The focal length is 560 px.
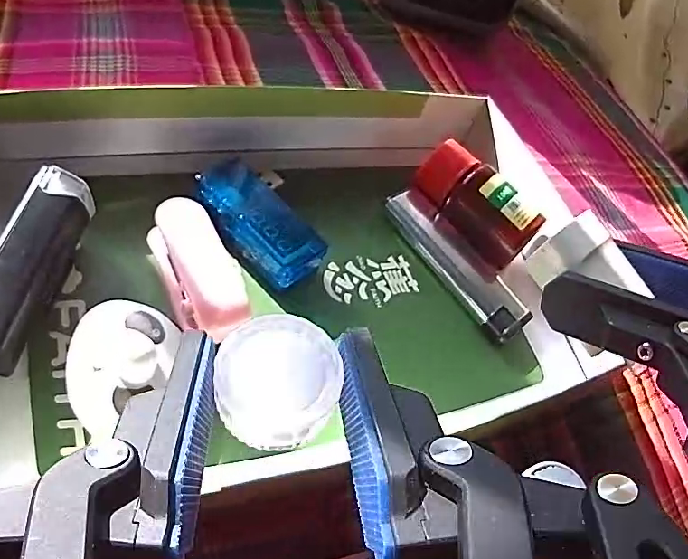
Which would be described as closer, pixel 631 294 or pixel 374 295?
pixel 631 294

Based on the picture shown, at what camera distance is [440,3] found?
14.23 inches

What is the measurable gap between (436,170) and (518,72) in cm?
20.4

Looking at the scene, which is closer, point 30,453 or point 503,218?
point 30,453

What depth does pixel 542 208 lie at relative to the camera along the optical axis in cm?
24.0

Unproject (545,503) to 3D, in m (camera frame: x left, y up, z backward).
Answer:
(-0.032, -0.035, -0.077)

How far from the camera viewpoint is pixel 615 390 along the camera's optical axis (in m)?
0.229

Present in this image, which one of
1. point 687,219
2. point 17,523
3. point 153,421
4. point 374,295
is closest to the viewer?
point 17,523

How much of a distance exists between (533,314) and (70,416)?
18.8 centimetres

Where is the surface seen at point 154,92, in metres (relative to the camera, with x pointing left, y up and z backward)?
(0.070, 0.069, -0.191)

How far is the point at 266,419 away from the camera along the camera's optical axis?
11.5cm

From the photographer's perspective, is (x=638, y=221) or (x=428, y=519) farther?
(x=638, y=221)

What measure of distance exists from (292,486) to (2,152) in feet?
0.533

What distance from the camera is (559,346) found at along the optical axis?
9.07 inches

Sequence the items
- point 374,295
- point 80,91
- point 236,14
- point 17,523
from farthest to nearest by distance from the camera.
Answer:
point 236,14 > point 374,295 > point 80,91 > point 17,523

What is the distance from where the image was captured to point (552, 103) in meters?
0.374

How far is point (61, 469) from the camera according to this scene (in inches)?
2.84

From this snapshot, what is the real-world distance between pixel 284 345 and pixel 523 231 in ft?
0.447

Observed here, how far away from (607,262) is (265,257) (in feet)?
0.384

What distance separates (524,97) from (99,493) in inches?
14.49

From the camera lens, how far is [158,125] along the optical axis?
0.203m

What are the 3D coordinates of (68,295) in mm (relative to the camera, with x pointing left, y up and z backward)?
(91, -7, -169)

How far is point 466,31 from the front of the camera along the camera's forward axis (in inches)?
15.14
